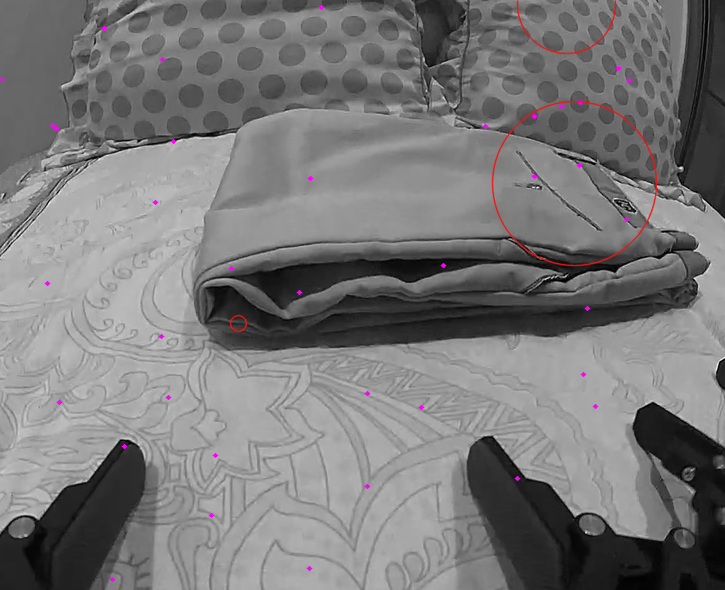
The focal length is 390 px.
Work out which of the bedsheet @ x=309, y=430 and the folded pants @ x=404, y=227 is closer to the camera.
The bedsheet is closer.

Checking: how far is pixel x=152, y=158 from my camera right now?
It's roughly 331 millimeters from the lens.

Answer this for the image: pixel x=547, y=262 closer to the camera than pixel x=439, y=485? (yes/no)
No.

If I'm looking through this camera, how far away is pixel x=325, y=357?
143 millimeters from the camera.

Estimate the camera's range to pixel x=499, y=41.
Somewhere near 399 millimeters.

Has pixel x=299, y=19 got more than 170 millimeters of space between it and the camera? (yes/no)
Yes.

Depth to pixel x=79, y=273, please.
Somewhere near 175 millimeters.

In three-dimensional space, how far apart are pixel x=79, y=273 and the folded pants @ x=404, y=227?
Somewhere around 174 millimeters.

